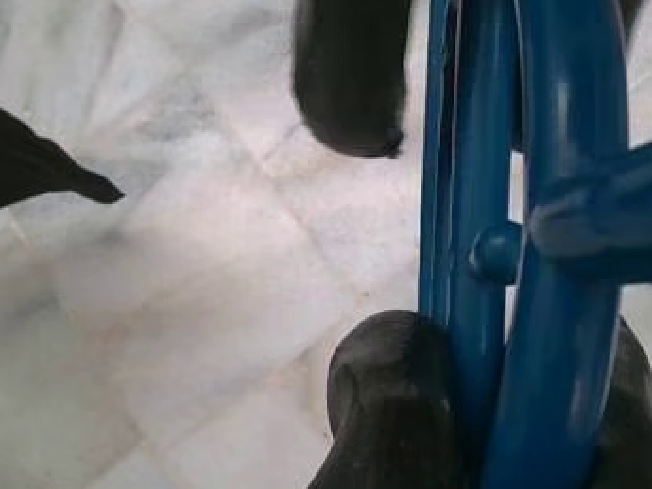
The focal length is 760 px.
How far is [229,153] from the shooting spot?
2.869 ft

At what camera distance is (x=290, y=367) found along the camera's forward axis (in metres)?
0.796

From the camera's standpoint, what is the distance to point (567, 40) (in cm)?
6.5

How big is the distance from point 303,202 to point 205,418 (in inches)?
9.99

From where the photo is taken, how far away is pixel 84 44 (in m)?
0.948

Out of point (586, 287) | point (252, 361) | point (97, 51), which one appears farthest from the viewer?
point (97, 51)

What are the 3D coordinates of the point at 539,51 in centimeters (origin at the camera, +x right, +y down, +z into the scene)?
(1.9, -1.7, 6.6)

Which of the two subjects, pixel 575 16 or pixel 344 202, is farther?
pixel 344 202

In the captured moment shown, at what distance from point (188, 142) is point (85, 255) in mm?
172

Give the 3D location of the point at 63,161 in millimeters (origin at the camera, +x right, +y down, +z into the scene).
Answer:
(-241, -76, 728)

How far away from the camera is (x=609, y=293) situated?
59 mm

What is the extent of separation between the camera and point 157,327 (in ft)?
2.750

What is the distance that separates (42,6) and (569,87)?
1018mm

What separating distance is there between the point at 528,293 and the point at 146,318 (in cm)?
81.5

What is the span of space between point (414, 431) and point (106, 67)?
3.070 feet

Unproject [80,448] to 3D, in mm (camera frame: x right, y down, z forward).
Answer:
(-262, 219, 818)

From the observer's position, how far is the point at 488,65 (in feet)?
0.271

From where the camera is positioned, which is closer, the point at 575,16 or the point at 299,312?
the point at 575,16

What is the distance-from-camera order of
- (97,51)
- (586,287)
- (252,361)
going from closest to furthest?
(586,287)
(252,361)
(97,51)

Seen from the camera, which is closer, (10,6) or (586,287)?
(586,287)

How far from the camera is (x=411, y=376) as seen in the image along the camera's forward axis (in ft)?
0.237

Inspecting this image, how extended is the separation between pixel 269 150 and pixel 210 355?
0.238m

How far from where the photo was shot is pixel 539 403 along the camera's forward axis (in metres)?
0.059
